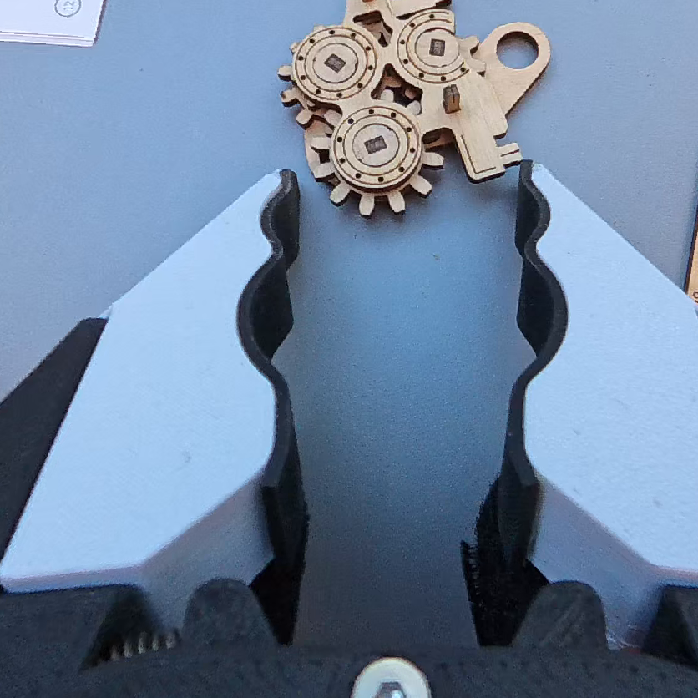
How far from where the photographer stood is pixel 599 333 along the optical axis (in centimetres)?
8.8

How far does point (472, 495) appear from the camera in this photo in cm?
14.3

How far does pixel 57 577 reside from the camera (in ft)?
0.230

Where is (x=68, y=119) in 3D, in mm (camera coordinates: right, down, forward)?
(-66, -57, 161)

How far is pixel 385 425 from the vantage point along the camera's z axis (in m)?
0.146

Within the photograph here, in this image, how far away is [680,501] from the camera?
6.9 cm

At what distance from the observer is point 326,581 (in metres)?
0.144

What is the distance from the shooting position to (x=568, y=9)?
0.152 m

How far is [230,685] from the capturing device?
5.8 centimetres

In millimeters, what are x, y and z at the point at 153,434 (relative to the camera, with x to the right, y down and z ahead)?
(-21, 8, 81)

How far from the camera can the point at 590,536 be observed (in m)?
0.068
